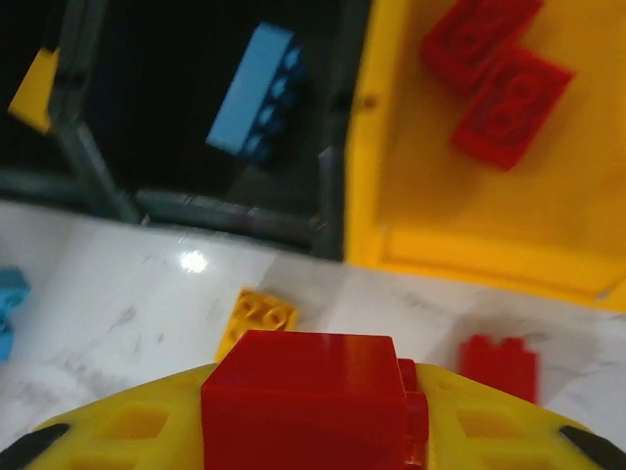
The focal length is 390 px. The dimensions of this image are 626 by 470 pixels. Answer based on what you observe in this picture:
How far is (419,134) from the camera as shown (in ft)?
0.66

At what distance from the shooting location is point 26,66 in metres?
0.25

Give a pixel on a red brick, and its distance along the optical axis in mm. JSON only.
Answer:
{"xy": [305, 393], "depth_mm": 67}

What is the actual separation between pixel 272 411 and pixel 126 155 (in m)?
0.16

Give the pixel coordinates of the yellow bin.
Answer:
(460,225)

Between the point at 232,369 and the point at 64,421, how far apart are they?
0.03m

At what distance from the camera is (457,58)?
18.0 cm

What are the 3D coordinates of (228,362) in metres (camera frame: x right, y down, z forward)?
(-0.017, 0.025, 0.078)

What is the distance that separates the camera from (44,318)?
0.24 metres

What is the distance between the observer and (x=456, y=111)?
0.650ft

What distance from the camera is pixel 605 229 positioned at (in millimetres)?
171

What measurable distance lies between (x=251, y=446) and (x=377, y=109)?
0.354 feet

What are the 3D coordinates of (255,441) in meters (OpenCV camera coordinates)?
(-0.010, 0.037, 0.069)

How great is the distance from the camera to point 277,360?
0.260 feet

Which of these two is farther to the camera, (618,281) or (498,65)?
(498,65)

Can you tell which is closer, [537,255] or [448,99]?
[537,255]

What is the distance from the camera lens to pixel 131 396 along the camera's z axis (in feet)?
0.24

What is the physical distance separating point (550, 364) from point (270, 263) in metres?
0.15

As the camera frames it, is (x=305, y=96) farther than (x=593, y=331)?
Yes
